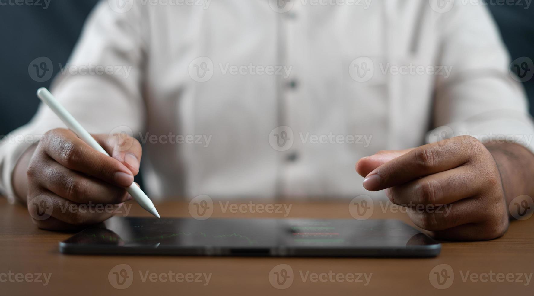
[request] How far away does the white stylus pen sit from the point where this was shot, in millimeters? No need to be exact.
[reply] 388
[request] Tell me if the spot at pixel [530, 206] is farther away than the black tablet. Answer yes or no.
[reply] Yes.
[request] Distance of the spot at pixel [491, 182] from the lens, in millimeters? No need to be exact.
[reply] 359
[request] How much distance separates the camera from the spot at pixel [45, 178], in millimeters? No need to be exact.
[reply] 385
[request] So how far away from us is the spot at pixel [99, 195] in this picture, in millimeters? No need to be exact.
[reply] 378
